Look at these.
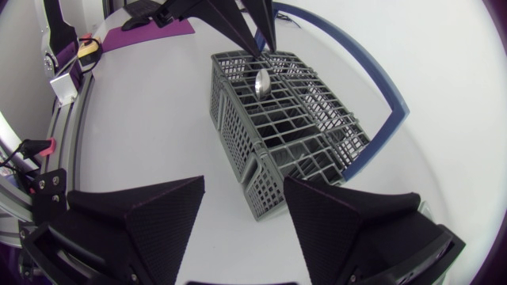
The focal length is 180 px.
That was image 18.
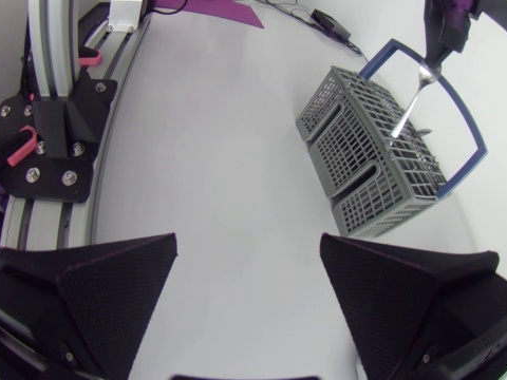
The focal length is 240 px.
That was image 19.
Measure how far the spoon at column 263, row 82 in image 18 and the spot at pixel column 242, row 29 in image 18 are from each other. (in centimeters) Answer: 6.6 cm.
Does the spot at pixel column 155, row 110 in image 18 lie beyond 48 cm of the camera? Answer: No.
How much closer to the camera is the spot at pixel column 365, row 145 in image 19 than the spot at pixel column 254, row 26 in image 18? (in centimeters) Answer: 39.6 cm.
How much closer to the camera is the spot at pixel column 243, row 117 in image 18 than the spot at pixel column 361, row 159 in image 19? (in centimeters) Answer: 9.5 cm.
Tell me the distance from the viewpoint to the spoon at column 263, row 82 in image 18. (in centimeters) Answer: 19.0 cm.
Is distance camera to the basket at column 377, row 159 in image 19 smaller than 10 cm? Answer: No.
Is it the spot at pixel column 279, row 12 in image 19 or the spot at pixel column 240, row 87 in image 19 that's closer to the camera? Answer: The spot at pixel column 240, row 87 in image 19.
